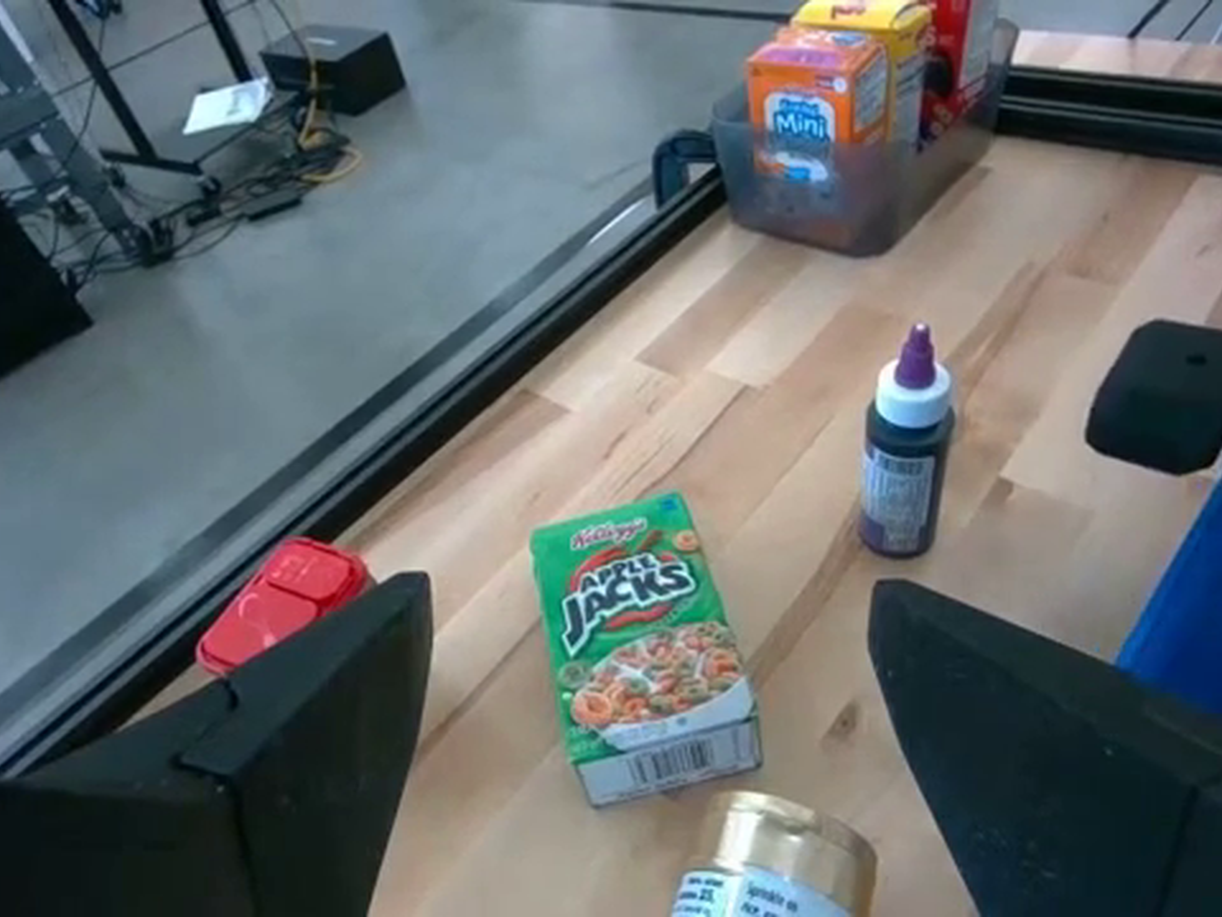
Which side of the frame, left or right, holds the purple bottle at <905, 459>?
Answer: right
Suppose a toy car drives from the purple bottle at <905, 459> straight to the photo's right side. Does it have to cross the middle of the photo?
Answer: no
